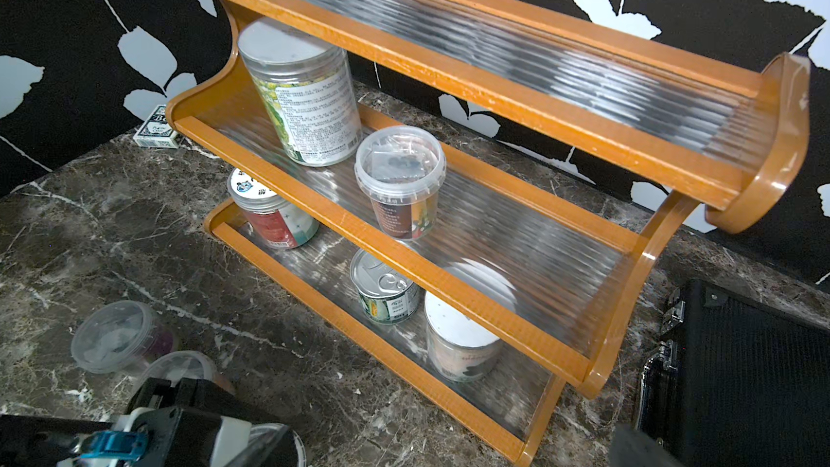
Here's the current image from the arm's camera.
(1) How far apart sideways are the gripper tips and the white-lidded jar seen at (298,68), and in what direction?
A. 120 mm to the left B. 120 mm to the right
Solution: A
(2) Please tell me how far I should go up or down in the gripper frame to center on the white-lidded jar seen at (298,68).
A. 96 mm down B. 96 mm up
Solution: B
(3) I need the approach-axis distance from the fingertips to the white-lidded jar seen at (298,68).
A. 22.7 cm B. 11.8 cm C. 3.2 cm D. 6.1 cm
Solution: A
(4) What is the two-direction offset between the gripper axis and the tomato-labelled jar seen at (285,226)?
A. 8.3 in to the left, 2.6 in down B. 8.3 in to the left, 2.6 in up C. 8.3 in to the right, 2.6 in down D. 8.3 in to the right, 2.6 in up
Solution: A
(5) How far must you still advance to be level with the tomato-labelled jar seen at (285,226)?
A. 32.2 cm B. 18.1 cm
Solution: A
